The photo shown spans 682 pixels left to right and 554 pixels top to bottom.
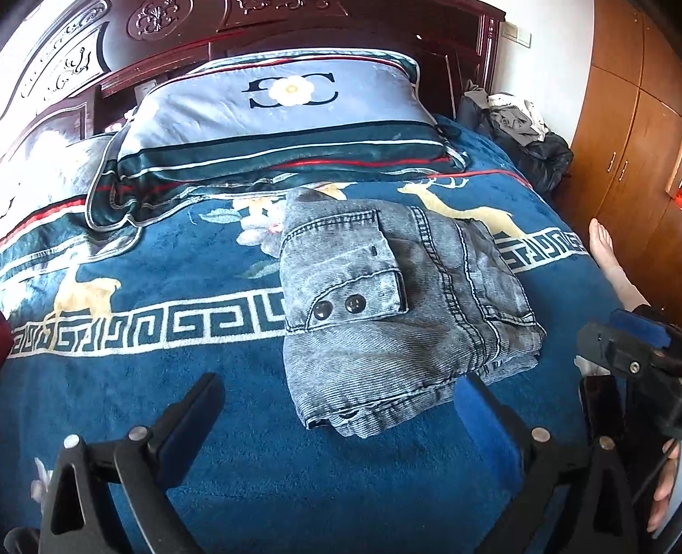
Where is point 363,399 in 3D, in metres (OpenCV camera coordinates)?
(0.013, 0.070, 0.148)

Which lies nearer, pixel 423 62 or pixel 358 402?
pixel 358 402

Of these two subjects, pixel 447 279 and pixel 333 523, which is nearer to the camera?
pixel 333 523

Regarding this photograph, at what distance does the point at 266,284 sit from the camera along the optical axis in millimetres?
280

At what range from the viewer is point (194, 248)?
31.6cm

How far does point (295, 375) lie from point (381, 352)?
0.207ft

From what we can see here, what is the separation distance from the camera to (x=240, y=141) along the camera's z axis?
0.414 meters

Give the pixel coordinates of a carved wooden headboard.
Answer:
[161, 25]

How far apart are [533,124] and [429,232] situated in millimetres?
693

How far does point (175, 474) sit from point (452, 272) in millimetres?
230

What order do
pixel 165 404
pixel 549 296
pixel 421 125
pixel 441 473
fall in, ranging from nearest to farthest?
pixel 441 473, pixel 165 404, pixel 549 296, pixel 421 125

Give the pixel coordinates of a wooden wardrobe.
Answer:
[635,119]

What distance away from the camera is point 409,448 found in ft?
0.538

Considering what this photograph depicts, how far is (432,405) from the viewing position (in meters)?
0.187

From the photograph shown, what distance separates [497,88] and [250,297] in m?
1.118

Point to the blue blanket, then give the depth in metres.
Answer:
[241,405], 0.184 metres

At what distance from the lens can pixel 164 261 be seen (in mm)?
298

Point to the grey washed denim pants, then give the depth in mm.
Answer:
(397, 309), 178 mm

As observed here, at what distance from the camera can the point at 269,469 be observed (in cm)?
15.0

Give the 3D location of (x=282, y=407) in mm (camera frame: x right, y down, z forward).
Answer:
(-43, 96, 186)

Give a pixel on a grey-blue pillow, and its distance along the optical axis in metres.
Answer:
(279, 115), 0.427 metres

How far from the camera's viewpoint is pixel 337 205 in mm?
252
